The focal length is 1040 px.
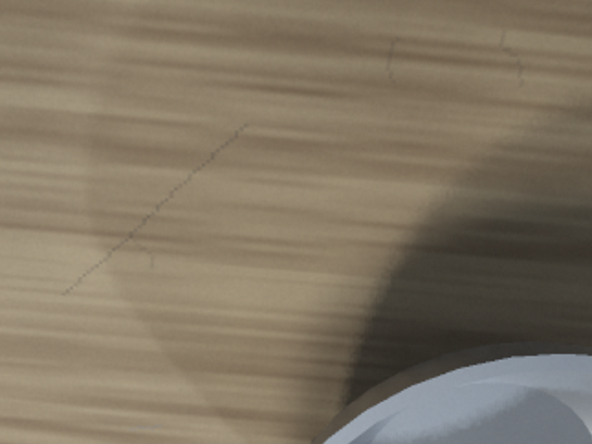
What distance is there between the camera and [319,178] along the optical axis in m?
0.182

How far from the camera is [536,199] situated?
188 mm

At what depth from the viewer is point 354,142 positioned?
18.0 centimetres

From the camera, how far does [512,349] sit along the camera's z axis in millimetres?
170

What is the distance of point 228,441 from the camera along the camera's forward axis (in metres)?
0.203

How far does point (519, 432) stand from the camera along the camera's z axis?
20.4 centimetres

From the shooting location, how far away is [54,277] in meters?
0.184

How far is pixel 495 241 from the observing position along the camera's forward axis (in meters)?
0.191
